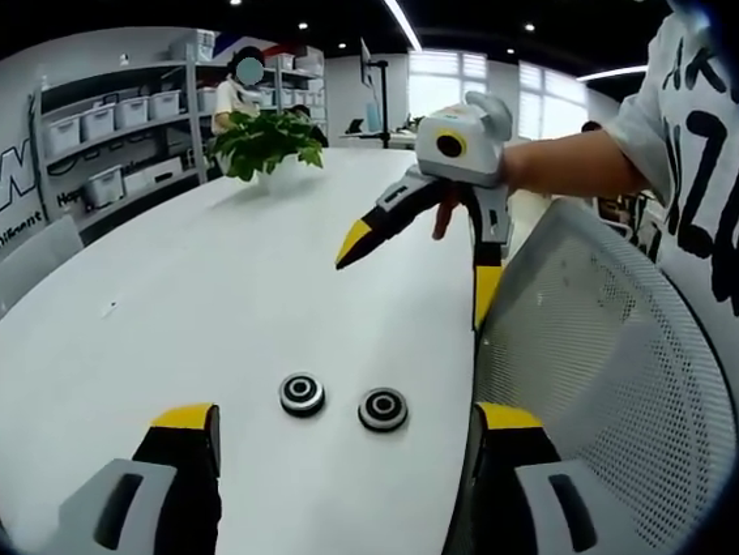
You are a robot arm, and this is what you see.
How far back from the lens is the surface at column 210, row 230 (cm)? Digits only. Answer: 59.5
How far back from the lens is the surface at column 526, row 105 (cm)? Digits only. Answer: 381.3
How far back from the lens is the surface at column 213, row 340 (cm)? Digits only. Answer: 30.0
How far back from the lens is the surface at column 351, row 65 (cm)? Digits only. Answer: 405.8
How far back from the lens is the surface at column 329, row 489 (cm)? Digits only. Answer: 16.9
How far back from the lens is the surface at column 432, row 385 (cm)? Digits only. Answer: 25.7
